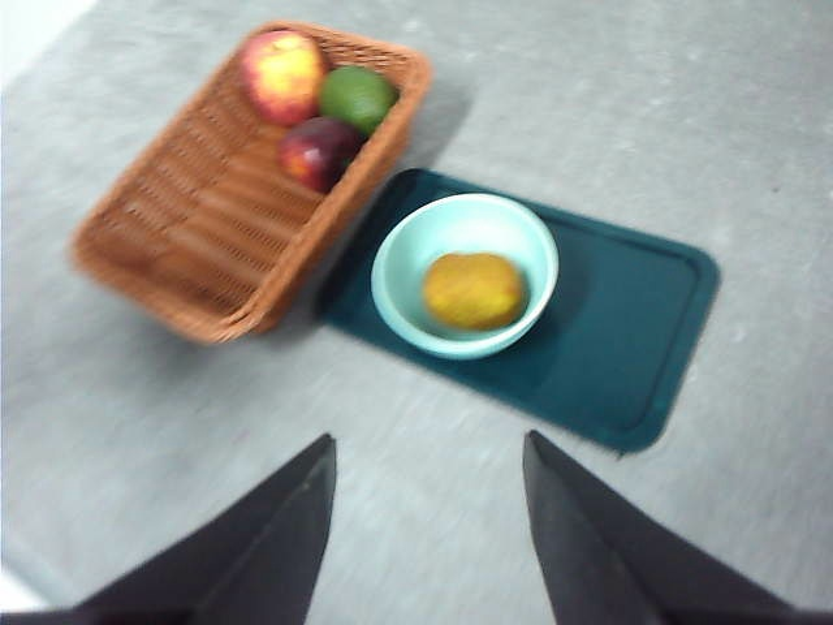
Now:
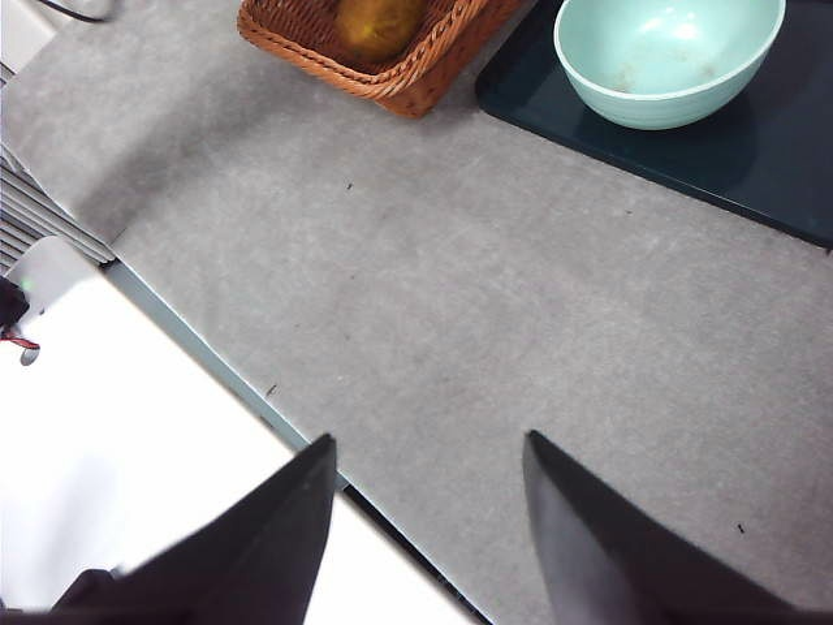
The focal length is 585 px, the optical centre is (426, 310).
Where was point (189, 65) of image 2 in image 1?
[17, 276]
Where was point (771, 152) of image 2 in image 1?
[567, 365]
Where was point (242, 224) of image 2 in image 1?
[87, 459]
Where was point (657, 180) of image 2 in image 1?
[481, 393]
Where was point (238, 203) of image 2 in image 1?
[81, 435]
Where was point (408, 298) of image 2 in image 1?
hidden
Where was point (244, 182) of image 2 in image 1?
[85, 410]
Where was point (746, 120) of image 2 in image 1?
[544, 334]
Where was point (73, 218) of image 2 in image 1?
out of view
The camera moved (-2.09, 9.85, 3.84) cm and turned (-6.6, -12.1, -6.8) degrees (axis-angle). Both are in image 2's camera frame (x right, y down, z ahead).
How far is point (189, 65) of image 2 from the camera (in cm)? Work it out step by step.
Same point in image 1: (17, 276)
Lens distortion: small
Without the rotation = (17, 276) rotated by (6.6, 12.1, 6.8) degrees = (184, 178)
Disparity in y = 178 − 65 = 113 px
Pixels from centre = 178 − 310 = -132 px
Depth = (focal length × move down − pixels from centre × move ahead) ÷ disparity = (585 × 9.85 − (-132) × 3.84) ÷ 113 = (5762.25 − (-506.88)) ÷ 113 = 6269.13 ÷ 113 = 55.5 cm
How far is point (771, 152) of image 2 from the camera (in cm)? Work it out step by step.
Same point in image 1: (567, 365)
Lens distortion: small
Without the rotation = (567, 365) rotated by (6.6, 12.1, 6.8) degrees = (701, 324)
Disparity in y = 324 − 152 = 172 px
Pixels from centre = 324 − 310 = 14 px
Depth = (focal length × move down − pixels from centre × move ahead) ÷ disparity = (585 × 9.85 − 14 × 3.84) ÷ 172 = (5762.25 − 53.76) ÷ 172 = 5708.49 ÷ 172 = 33.2 cm
